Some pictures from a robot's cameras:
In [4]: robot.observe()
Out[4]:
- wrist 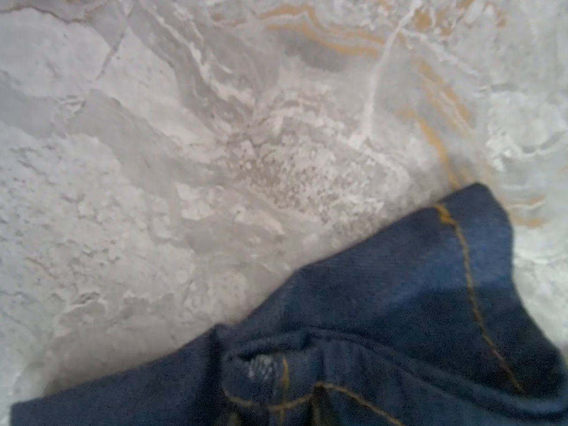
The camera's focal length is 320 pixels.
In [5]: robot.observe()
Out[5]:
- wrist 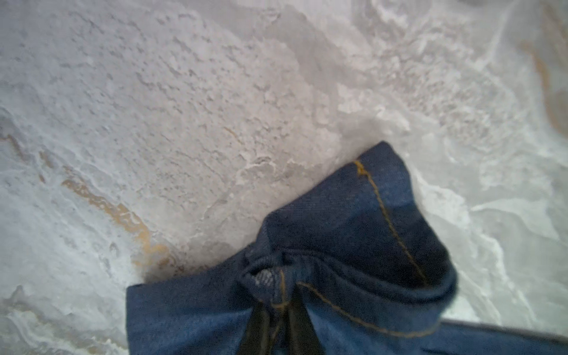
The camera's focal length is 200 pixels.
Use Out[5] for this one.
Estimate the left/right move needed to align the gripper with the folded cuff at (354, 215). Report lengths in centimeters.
Close to 3.4 cm right.

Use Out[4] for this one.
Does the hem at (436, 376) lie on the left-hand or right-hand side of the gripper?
Right, that's it.

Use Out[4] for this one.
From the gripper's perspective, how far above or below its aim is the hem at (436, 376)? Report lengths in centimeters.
A correction of 1.3 cm up.

